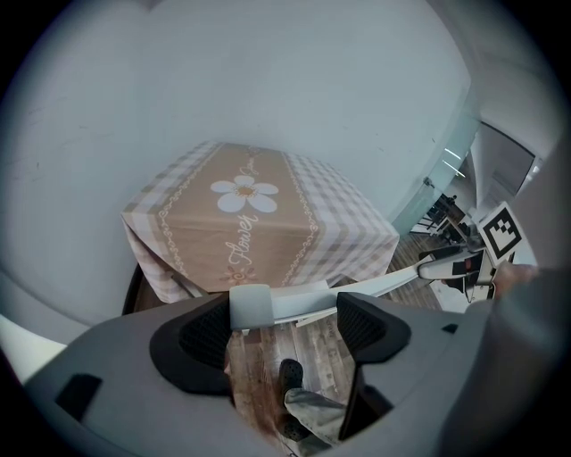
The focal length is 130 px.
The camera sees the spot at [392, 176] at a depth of 103.1 centimeters.
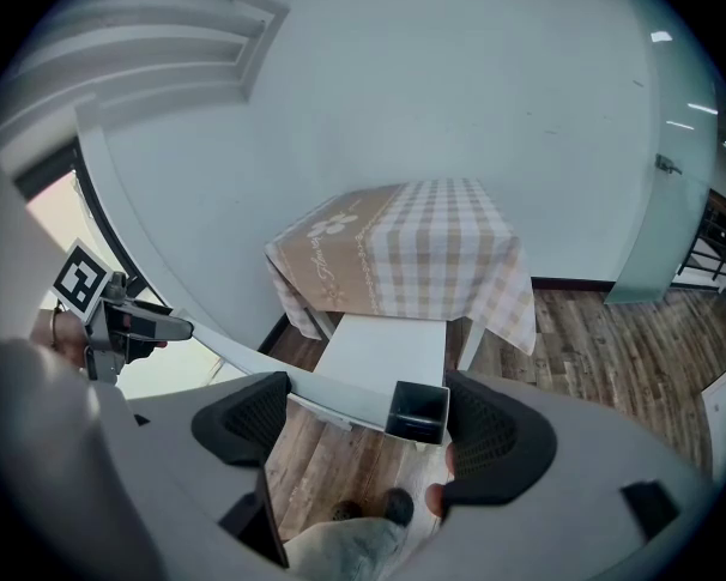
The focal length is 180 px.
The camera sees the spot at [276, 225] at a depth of 117.2 centimeters.
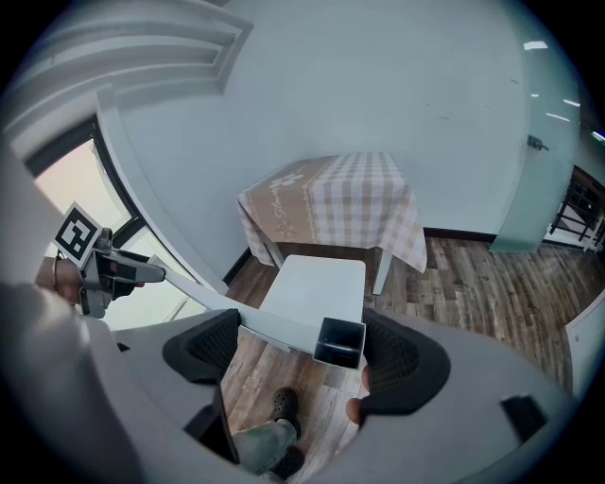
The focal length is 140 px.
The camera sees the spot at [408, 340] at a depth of 5.1 centimeters.
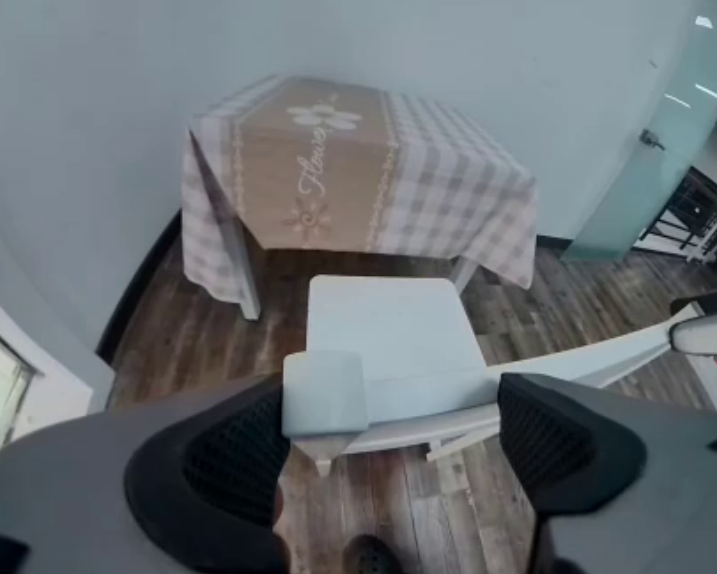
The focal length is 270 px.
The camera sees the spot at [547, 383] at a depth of 6.9 centimeters.
